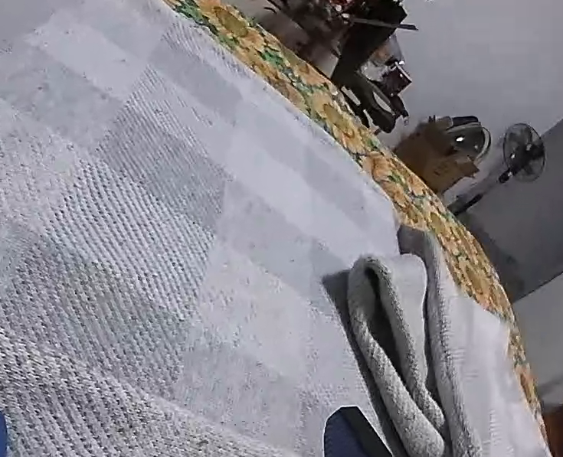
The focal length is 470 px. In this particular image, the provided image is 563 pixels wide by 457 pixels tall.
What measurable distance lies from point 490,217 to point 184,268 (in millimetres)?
3714

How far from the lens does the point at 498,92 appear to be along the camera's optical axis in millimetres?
2831

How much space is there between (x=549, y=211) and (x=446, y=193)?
1110 mm

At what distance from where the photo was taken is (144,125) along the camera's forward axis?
233mm

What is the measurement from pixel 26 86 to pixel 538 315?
401.6 centimetres

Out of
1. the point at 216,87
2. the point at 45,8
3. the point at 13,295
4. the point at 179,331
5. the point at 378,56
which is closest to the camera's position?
the point at 13,295

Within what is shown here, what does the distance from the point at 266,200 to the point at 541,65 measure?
321.5cm

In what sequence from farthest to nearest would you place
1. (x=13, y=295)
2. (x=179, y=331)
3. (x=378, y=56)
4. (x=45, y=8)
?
1. (x=378, y=56)
2. (x=45, y=8)
3. (x=179, y=331)
4. (x=13, y=295)

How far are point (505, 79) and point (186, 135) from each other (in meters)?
3.11

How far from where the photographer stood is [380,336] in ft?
0.86

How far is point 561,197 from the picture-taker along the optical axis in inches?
133.44

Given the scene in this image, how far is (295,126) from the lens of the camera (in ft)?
1.20

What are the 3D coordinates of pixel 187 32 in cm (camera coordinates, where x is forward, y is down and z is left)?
(31.5, -14.2, 6.1)

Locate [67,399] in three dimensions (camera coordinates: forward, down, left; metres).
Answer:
(0.122, 0.050, 0.062)

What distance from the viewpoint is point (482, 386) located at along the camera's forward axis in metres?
0.36

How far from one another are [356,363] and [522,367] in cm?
52.1

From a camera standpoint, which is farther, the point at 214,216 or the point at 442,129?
the point at 442,129

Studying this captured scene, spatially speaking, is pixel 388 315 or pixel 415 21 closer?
pixel 388 315

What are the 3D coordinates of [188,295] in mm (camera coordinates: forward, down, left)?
(191, 28, 38)

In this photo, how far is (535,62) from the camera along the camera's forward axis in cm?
268.4

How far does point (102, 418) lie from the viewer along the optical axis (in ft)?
0.42

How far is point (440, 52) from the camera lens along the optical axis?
8.679 ft

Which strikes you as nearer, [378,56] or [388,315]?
[388,315]
